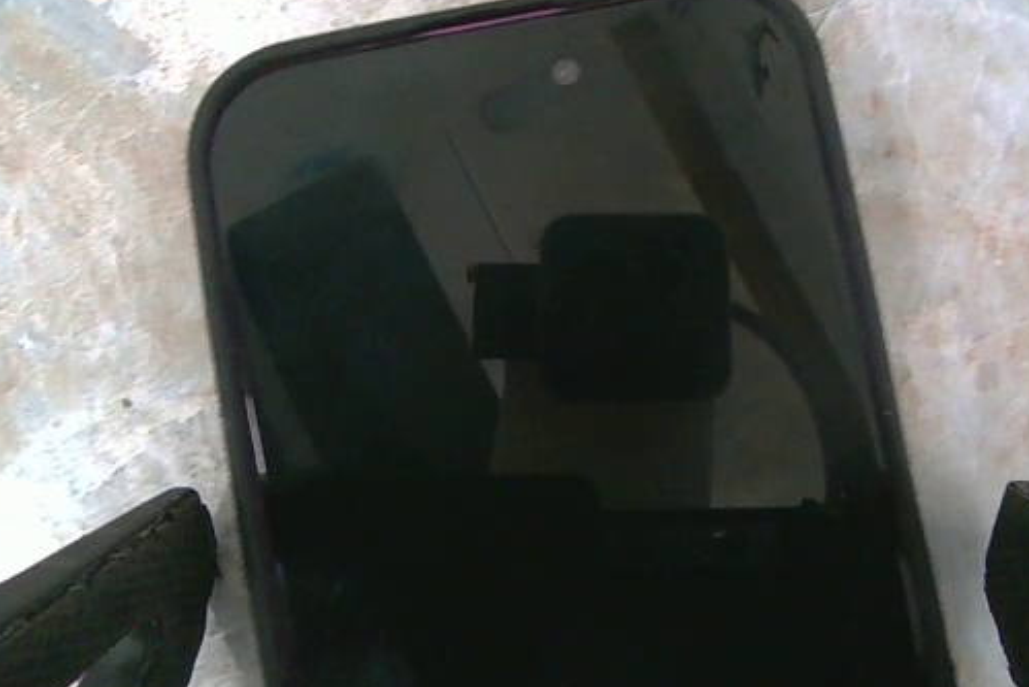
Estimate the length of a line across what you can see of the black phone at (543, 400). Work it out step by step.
Physical span ≈ 7.6 cm
Edges: (230, 453), (880, 344)
Apparent span = √((880 - 230)² + (453 - 344)²) = 659 px
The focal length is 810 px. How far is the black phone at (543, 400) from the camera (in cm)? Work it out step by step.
Depth = focal length × physical span / apparent span = 810 × 7.6 / 659 = 9.3 cm
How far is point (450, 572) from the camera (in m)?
0.092
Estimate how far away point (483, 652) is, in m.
0.091
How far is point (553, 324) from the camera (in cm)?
9.4
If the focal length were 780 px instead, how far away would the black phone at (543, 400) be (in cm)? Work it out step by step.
Depth = focal length × physical span / apparent span = 780 × 7.6 / 659 = 9.0 cm
